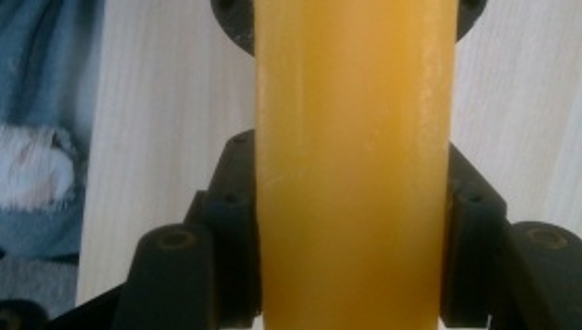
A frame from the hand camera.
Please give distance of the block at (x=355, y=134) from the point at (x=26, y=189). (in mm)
206 millimetres
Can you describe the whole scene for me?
A smooth yellow-orange object runs down the middle of the view, with dark gripper parts on both sides of it. Behind it is a pale surface with a wood grain. On the left, past the edge of that surface, there is some blue denim with a frayed, worn patch.
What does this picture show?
A close-up of a yellow-orange object between the dark jaws of a gripper, above a pale wood-grain surface.
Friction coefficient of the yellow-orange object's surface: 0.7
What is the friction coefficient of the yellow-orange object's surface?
The friction coefficient of its surface is 0.7.
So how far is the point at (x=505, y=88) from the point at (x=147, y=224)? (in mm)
170 millimetres
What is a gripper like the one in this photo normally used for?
Grasping and holding objects.
